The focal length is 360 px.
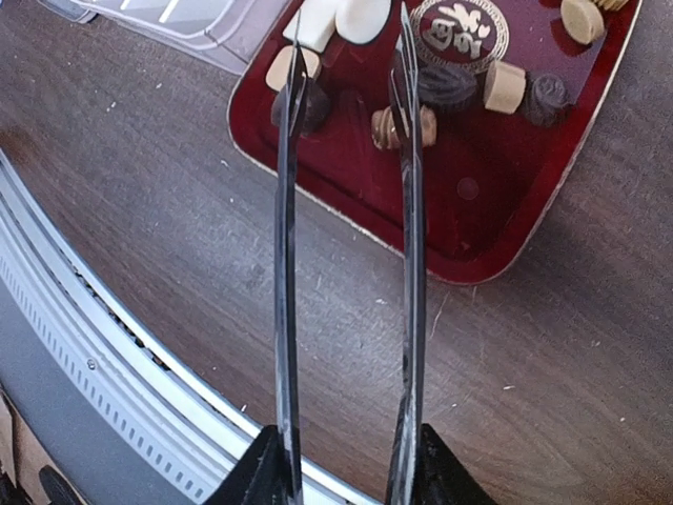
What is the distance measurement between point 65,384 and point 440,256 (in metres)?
0.370

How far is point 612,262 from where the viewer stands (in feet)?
0.507

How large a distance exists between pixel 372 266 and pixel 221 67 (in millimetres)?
151

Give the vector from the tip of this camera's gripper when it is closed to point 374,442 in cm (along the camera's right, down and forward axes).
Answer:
(1.9, 6.4, 10.6)

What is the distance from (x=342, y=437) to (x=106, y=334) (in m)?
0.205

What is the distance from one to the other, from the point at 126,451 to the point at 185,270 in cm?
20.6

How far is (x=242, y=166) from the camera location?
0.658ft

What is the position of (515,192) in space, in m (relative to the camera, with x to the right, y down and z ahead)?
(0.088, -0.029, 0.163)

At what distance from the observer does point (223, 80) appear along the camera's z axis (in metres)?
0.198

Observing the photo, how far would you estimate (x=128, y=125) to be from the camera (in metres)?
0.221

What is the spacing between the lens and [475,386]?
0.180m

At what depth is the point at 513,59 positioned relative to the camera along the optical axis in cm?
15.4

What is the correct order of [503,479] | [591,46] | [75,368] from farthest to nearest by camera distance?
[75,368] > [503,479] > [591,46]

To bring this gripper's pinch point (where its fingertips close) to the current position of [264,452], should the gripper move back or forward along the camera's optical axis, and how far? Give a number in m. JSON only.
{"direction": "back", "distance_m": 0.017}

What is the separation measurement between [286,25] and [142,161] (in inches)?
5.36

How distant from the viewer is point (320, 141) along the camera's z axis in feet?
0.606

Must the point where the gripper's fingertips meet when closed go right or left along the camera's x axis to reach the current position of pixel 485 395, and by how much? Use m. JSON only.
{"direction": "right", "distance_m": 0.080}

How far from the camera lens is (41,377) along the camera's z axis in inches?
11.23

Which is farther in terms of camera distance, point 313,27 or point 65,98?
point 65,98

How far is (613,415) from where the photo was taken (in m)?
0.159

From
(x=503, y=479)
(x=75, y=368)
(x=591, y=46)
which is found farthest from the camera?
(x=75, y=368)

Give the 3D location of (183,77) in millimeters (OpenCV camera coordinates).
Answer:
(-107, -116, 205)

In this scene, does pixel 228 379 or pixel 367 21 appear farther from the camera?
pixel 228 379

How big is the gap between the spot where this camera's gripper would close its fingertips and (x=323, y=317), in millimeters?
108

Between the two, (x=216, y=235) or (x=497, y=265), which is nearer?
(x=497, y=265)

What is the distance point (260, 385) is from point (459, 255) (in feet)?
0.475

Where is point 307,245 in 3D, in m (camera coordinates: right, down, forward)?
(-0.019, -0.002, 0.195)
